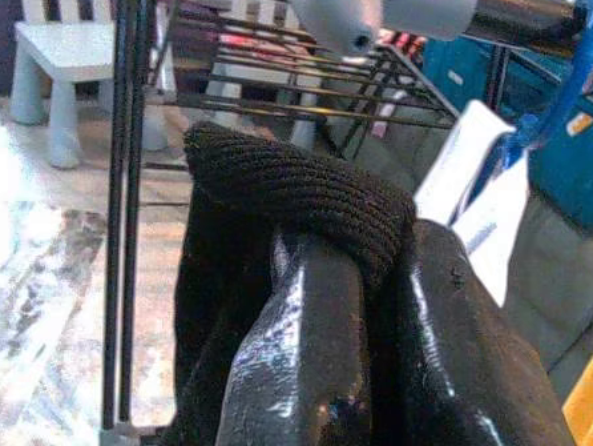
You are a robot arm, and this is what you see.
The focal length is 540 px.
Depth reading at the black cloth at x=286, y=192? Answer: 3.0in
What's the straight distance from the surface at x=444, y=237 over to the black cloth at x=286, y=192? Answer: 0.9in
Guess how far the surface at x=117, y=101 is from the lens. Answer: 28.2in
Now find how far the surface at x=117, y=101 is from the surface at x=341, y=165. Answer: 27.5in
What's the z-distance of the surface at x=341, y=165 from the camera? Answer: 3.1in
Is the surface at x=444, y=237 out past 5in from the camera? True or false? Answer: false
